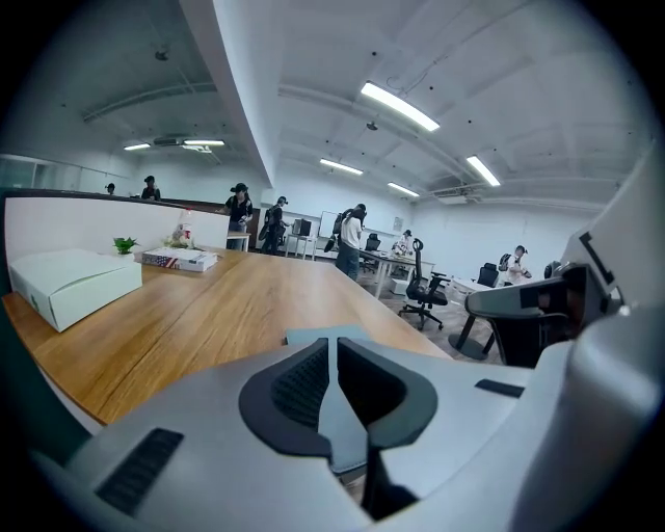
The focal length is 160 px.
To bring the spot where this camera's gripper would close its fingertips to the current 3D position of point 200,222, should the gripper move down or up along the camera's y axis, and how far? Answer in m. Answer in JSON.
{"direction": "up", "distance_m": 0.334}

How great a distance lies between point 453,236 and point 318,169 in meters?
4.849

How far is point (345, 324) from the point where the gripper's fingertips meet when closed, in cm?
23.5

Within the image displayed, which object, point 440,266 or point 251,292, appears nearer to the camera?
point 251,292

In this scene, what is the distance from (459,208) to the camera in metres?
4.051

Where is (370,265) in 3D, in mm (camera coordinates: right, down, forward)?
(1333, 114, 5158)

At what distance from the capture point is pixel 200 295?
0.974 ft

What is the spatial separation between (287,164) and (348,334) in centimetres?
543.6

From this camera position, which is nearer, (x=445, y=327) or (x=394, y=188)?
(x=445, y=327)

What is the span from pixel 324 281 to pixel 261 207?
4736 mm

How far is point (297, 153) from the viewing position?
4.098 meters

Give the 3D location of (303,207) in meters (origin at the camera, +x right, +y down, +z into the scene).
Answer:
(-0.861, -1.774, 4.879)

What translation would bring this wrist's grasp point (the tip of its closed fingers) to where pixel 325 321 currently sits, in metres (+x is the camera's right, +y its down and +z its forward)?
(-0.019, 0.076, 0.219)

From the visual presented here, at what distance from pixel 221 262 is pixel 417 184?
5.942 metres

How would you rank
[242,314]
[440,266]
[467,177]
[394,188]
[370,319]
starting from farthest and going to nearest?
[394,188], [440,266], [467,177], [370,319], [242,314]

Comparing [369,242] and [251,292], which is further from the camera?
[369,242]

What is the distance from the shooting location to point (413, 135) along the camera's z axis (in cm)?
264.2

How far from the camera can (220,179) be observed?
390.2 cm

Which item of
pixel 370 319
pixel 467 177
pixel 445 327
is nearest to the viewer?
pixel 370 319

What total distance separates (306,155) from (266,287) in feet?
16.573

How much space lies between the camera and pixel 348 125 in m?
2.845

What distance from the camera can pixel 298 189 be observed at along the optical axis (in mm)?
4713

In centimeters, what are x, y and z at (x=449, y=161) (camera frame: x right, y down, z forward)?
(300.7, -255.1, 300.6)

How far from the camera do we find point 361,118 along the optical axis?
2.435 meters

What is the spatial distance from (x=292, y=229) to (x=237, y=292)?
4.467 m

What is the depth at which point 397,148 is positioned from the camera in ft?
10.744

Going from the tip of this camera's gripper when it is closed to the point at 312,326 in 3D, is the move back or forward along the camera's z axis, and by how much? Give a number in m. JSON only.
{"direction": "forward", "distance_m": 0.190}
